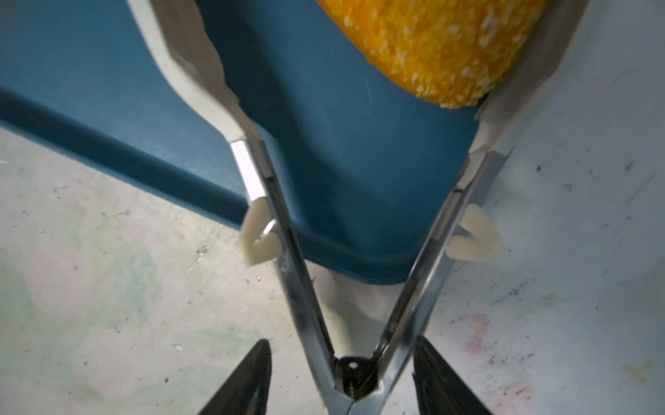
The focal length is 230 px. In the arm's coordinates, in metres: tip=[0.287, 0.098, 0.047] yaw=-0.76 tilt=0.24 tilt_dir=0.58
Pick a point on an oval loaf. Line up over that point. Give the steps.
Oval loaf: at (431, 47)
Spot straight below the gripper: (335, 351)
Error right in the image ≈ 0.029 m
Error up in the image ≈ 0.103 m
Image right, in the arm's axes = (cos(yaw), sin(yaw)) = (cos(-0.76), sin(-0.76)) = (0.725, -0.689)
Image up, in the arm's axes = (-sin(yaw), cos(yaw)) = (0.689, 0.725)
Move = error right × image right + error up × image up = 0.029 × (0.725, -0.689) + 0.103 × (0.689, 0.725) = (0.092, 0.055) m
Target = tip + move = (0.287, 0.098) + (0.092, 0.055) = (0.379, 0.153) m
Length of the move = √(0.092² + 0.055²) = 0.107 m
Already lined up (within 0.02 m)? 0.107 ≥ 0.02, so no
